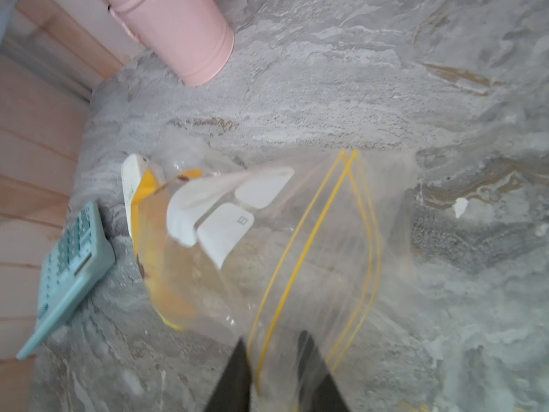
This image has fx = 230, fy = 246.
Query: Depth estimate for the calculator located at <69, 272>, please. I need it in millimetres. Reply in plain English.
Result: Measured from the camera, the calculator located at <69, 272> is 270 mm away.
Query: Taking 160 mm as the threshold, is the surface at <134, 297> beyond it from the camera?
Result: Yep
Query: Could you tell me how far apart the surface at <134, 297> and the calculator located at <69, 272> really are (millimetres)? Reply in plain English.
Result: Between the surface at <134, 297> and the calculator located at <69, 272>, the distance is 96 mm.
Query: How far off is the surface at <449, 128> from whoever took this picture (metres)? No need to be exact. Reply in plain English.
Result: The range from the camera to the surface at <449, 128> is 0.16 m.
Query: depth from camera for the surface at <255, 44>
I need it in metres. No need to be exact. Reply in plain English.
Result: The camera is separated from the surface at <255, 44> by 0.28 m.
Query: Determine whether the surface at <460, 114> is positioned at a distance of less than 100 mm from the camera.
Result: Nope
